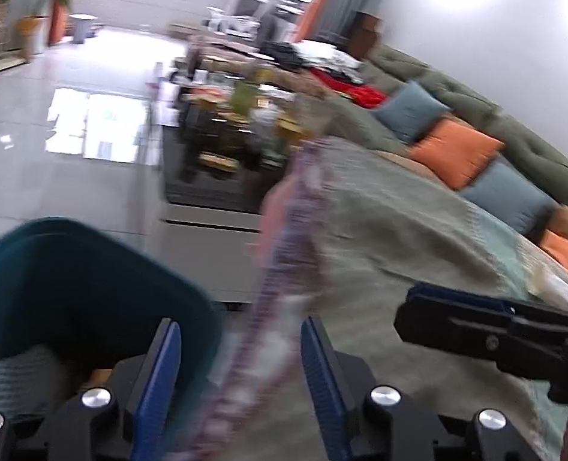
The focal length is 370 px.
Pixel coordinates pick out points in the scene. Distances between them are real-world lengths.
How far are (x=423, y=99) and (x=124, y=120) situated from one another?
5.942 feet

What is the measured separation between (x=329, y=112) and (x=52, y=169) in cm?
114.9

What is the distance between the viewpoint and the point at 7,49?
2.058 m

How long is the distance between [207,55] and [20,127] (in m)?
1.084

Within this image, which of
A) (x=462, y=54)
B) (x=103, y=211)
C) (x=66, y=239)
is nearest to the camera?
(x=66, y=239)

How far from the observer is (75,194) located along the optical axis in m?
1.273

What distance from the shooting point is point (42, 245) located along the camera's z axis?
0.824ft

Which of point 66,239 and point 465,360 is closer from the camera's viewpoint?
point 465,360

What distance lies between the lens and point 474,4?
2.190 metres

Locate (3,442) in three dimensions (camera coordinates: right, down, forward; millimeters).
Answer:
(-55, 44, 49)

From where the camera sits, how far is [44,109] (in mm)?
1692

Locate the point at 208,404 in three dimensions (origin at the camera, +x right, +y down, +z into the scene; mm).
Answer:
(-32, 76, 146)

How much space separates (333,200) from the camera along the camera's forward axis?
0.291m

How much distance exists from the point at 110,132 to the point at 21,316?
1.752 metres

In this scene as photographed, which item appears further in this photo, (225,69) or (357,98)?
(357,98)

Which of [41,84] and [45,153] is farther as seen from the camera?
[41,84]

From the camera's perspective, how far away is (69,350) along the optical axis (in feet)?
0.948

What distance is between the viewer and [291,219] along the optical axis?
0.272 meters

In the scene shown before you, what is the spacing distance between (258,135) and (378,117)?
57.81 inches

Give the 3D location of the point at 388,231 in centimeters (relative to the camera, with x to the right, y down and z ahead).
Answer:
(8.8, 0.1, 30.0)

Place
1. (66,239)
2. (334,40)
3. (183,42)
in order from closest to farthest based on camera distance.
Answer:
(66,239) < (334,40) < (183,42)

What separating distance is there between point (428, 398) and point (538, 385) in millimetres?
155

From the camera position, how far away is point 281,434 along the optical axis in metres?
0.138
